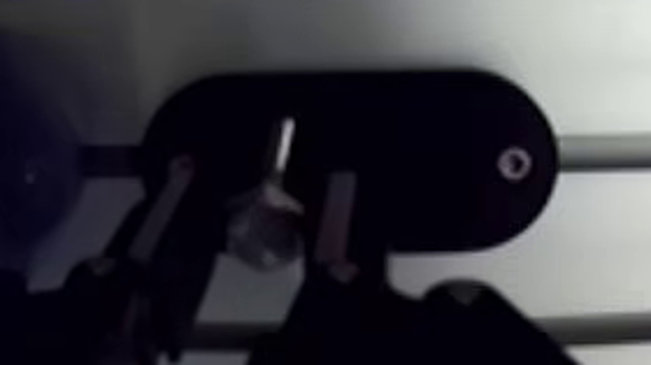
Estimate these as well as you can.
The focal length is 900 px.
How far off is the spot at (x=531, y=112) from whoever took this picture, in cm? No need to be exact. 21 cm.
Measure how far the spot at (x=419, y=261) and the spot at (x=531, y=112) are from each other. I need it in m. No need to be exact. 0.05 m.
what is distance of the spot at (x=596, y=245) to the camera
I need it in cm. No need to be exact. 23 cm.
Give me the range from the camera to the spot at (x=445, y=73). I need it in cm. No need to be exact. 22 cm.
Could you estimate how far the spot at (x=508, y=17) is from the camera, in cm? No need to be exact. 22 cm.
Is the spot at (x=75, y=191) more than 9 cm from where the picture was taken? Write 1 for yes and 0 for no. 1
